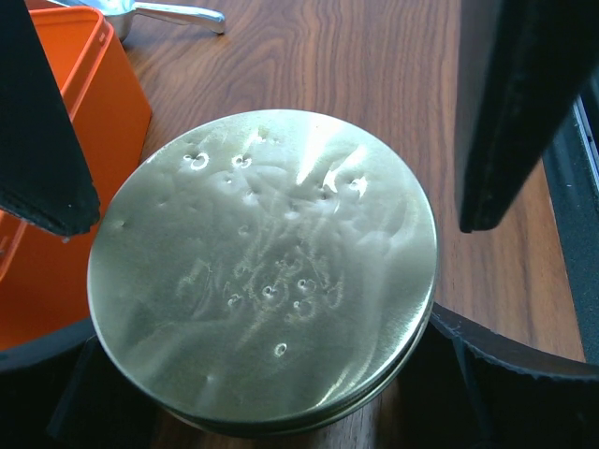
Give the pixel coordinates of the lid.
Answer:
(267,271)

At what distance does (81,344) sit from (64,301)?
0.066 meters

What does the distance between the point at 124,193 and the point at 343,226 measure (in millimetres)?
57

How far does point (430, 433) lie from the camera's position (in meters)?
0.099

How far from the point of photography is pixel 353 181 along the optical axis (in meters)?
0.091

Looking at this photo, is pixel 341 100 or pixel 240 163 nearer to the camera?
pixel 240 163

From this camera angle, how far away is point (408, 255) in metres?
0.080

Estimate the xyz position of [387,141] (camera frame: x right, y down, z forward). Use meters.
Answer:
(0.047, -0.049, 0.207)

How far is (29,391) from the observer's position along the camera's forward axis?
0.208 ft

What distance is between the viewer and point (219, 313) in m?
0.076

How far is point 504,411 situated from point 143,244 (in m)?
0.082

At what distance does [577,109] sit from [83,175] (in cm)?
27.5

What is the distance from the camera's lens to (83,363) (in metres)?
0.079

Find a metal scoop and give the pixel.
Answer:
(160,12)

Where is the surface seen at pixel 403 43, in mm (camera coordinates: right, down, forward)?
(72, -135, 266)

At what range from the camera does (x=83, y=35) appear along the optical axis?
0.207 meters

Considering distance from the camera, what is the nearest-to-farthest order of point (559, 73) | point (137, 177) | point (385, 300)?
point (559, 73)
point (385, 300)
point (137, 177)

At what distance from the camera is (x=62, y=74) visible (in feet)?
0.736

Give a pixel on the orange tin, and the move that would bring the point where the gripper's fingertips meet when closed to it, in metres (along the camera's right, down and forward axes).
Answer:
(108, 117), offset (-0.090, -0.079, 0.031)

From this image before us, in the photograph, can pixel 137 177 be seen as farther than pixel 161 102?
No
